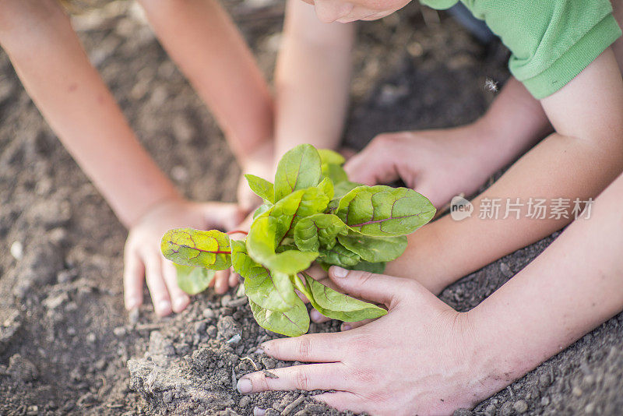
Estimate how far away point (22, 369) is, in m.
1.052
